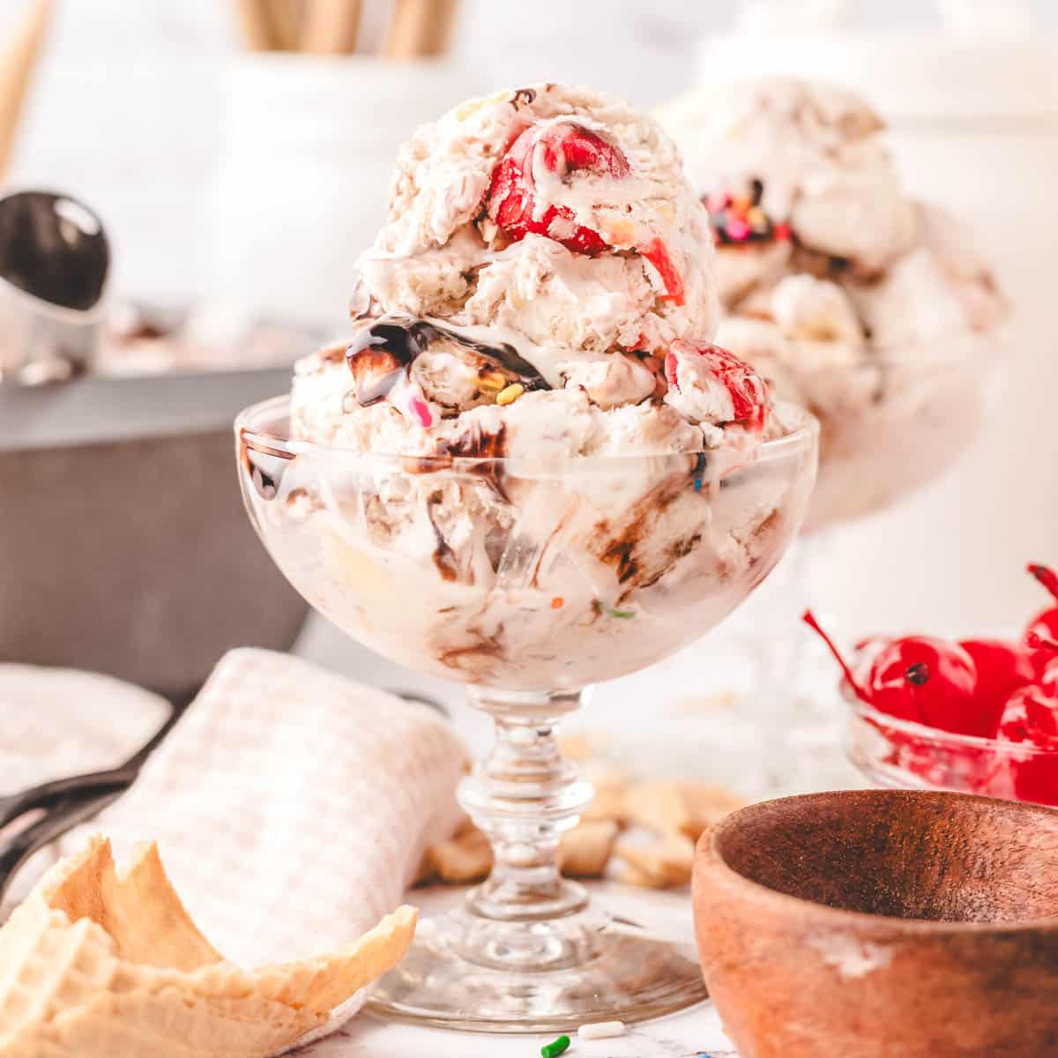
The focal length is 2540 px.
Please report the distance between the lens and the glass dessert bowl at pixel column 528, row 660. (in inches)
17.5 inches.
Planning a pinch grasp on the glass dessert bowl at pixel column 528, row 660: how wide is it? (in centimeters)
10.0 centimeters.
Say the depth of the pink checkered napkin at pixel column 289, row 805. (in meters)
0.497 meters.
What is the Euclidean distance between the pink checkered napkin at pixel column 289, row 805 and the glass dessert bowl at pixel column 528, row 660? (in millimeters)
76 millimeters.
